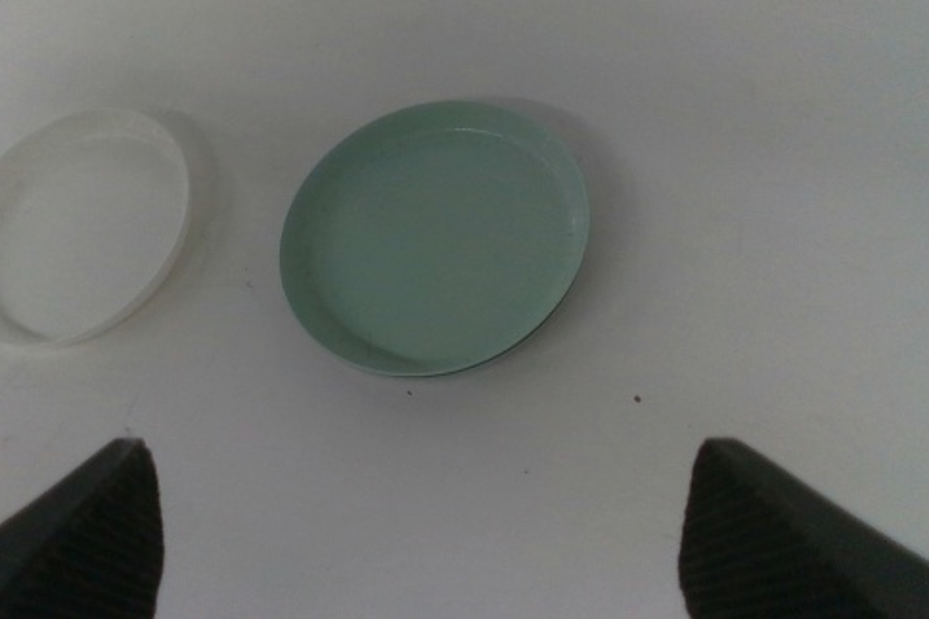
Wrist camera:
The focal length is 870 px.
90 millimetres wide hole, the green bowl seen at (437, 236) pass or not
(Y/N)
Answer: N
Is the green bowl seen at (437, 236) farther from the camera than the white bowl seen at (69, 221), or is it the other way around? Tell me briefly.
Answer: The white bowl is the farther one.
